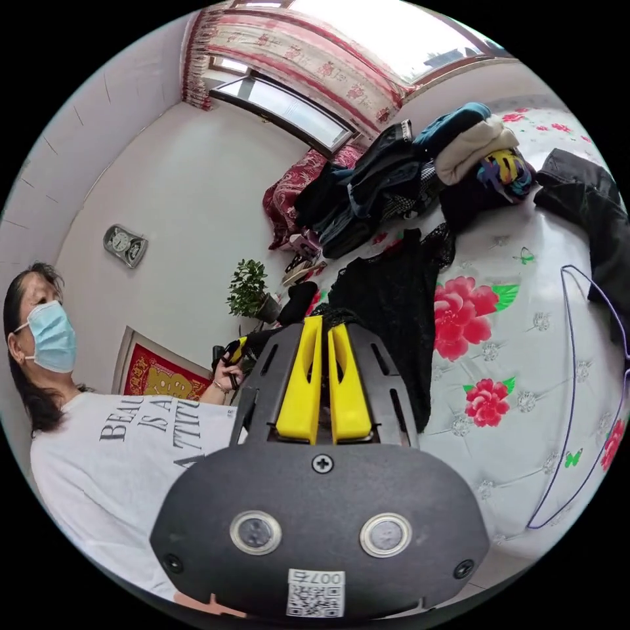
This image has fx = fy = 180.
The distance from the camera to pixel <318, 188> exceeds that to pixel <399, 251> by 197 mm.
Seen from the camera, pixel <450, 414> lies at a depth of 233 mm.
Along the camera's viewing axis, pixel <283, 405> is 67 mm out.
